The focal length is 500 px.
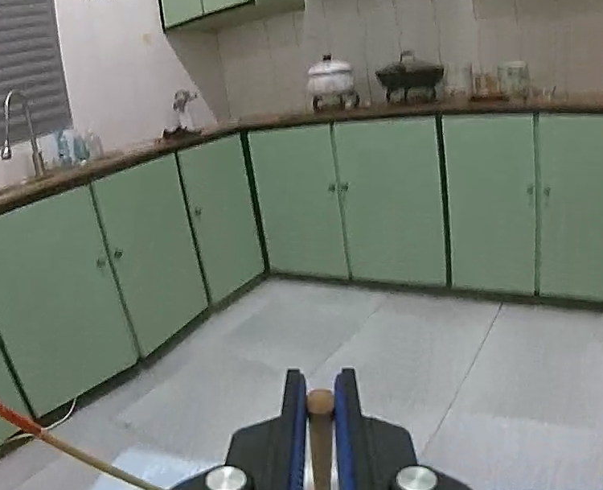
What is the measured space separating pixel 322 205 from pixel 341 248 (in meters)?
0.207

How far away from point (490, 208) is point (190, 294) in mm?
1252

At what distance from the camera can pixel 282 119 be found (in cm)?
215.5

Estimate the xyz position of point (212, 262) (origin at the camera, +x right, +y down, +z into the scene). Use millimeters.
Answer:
(-390, 76, 2143)

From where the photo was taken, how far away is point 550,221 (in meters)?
1.626

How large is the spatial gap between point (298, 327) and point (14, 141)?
57.67 inches

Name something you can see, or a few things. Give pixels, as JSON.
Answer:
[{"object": "plain wooden chopstick", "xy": [320, 463]}]

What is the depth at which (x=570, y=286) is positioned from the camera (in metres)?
1.659

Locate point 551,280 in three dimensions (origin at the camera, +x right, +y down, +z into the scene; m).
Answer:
(0.944, 0.128, 1.698)

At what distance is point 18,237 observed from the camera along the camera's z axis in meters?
1.387

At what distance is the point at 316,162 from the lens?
210.6cm

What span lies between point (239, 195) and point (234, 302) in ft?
1.645

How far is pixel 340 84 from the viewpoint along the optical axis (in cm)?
215.7

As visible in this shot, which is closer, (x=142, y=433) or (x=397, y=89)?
(x=142, y=433)

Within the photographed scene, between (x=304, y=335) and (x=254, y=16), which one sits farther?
(x=254, y=16)

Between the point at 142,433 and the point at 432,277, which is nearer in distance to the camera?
the point at 142,433

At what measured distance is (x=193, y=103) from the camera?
2.662 meters

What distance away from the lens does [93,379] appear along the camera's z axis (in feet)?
5.322
